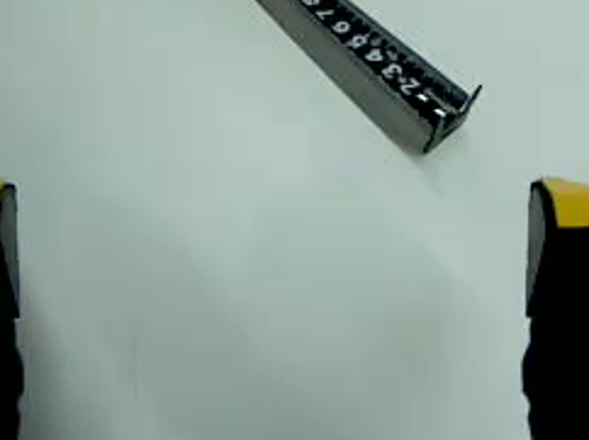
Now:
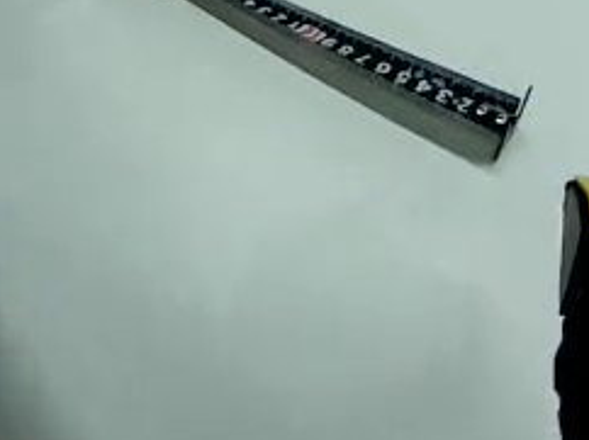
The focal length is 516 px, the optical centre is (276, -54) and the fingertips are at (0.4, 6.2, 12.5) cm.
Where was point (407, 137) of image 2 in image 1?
[349, 107]
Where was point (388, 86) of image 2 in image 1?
[341, 48]
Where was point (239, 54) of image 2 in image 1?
out of view
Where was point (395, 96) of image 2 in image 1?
[347, 60]
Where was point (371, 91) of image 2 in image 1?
[326, 50]
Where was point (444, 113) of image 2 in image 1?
[386, 89]
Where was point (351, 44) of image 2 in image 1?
out of view
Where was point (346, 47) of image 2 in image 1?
out of view
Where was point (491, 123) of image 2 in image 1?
[429, 112]
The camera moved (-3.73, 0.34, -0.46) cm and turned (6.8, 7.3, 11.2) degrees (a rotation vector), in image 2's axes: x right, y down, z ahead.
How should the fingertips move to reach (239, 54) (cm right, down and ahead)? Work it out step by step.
Same point in image 1: out of view, so can't triangulate
Depth ≈ 24.8 cm
Right of the camera = (x - centre x) * depth / focal length = (239 - 276) * 24.8 / 516 = -1.8 cm
Down from the camera = (y - centre y) * depth / focal length = (54 - (-54)) * 24.8 / 516 = 5.2 cm
Offset = (right, down, depth) - fingertips = (-1.8, 5.2, 24.8) - (0.4, 6.2, 12.5) = (-2.2, -1.0, 12.3) cm
Between the fingers? no
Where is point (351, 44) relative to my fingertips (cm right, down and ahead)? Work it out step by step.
Same point in image 1: out of view, so can't triangulate
Depth ≈ 23.5 cm
Right of the camera ≈ 3.5 cm
Down from the camera ≈ 4.6 cm
Offset = (right, down, depth) - fingertips = (3.5, 4.6, 23.5) - (0.4, 6.2, 12.5) = (3.1, -1.6, 11.0) cm
Between the fingers? no
